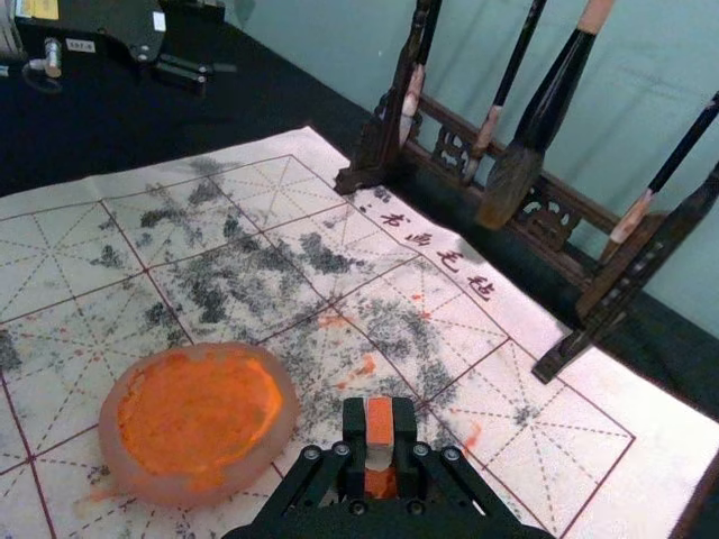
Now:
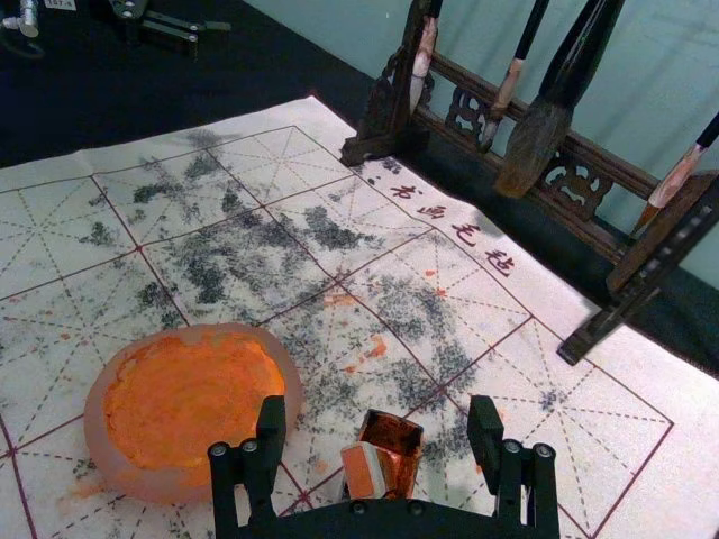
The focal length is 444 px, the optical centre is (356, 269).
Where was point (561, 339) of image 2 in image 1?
[535, 359]
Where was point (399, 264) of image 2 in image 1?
[387, 288]
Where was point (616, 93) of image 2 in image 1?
[587, 134]
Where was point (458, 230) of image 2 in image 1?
[443, 257]
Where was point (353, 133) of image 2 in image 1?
[346, 163]
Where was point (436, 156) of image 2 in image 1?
[424, 186]
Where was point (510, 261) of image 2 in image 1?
[490, 286]
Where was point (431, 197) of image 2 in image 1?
[419, 225]
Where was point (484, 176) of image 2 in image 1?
[467, 208]
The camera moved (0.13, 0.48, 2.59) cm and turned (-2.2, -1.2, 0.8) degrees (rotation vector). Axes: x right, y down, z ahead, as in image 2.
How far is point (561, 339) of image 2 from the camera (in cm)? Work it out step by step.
Same point in image 1: (535, 359)
Lens distortion: small
With the camera's turn undone = (535, 359) rotated by (2.2, 1.2, -0.8) degrees = (546, 340)
Disparity in x = 546 - 561 = -15 px
Pixels from centre = 546 - 356 = 190 px
Depth = (focal length * move right - pixels from centre * move ahead) / disparity = (444 * 0.13 - 190 * 2.59) / (-15) = (57.72 - 492.1) / (-15) = -434.38 / (-15) = 29.0 cm
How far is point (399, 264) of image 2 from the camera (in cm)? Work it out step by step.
Same point in image 1: (387, 288)
Lens distortion: small
With the camera's turn undone = (387, 288) rotated by (2.2, 1.2, -0.8) degrees = (396, 270)
Disparity in y = 270 - 264 = 6 px, too small to triangulate
Depth by eye: about 32.3 cm
